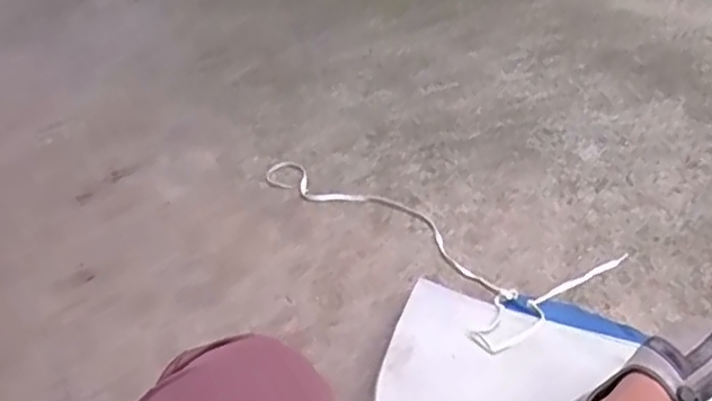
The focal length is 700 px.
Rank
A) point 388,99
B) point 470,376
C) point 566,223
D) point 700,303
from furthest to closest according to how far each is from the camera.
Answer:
1. point 388,99
2. point 566,223
3. point 700,303
4. point 470,376

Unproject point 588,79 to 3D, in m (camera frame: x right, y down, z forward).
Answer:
(0.446, -0.232, 1.340)

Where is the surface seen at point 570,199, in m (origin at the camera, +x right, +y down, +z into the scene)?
(0.336, -0.001, 1.095)

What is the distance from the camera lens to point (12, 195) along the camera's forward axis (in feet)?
4.09

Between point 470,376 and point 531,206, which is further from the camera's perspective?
point 531,206

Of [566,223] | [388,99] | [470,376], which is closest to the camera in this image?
[470,376]

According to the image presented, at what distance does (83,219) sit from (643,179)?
3.182ft

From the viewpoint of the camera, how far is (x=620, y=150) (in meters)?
1.18

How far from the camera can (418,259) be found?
1.03m

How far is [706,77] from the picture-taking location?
1.32 meters

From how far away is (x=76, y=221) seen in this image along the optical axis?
1.27m

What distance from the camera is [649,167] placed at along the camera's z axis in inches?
45.03

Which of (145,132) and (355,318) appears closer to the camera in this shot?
(355,318)

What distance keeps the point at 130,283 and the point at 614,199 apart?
75.2 cm

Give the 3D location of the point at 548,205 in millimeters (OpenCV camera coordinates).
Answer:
(300, 8, 1092)

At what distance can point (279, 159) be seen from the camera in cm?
121.2

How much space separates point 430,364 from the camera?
0.84m

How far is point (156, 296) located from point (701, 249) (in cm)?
78.9

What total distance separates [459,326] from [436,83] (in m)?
0.60

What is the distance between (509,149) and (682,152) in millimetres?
280

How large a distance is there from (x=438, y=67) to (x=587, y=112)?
0.31 metres

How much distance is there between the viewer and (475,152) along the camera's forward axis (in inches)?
47.44
